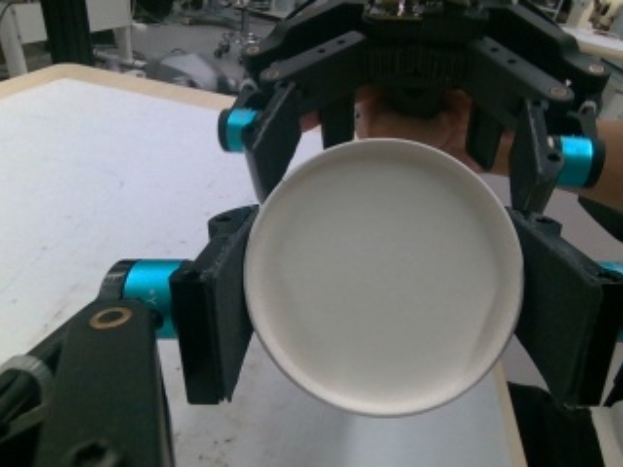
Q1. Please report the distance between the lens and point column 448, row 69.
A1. The z-distance from the camera to point column 448, row 69 is 0.167 meters.

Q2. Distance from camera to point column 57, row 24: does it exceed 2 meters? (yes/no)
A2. no

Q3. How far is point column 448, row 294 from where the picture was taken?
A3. The z-distance from the camera to point column 448, row 294 is 0.089 meters.

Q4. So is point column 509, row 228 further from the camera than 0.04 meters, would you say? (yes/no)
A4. yes

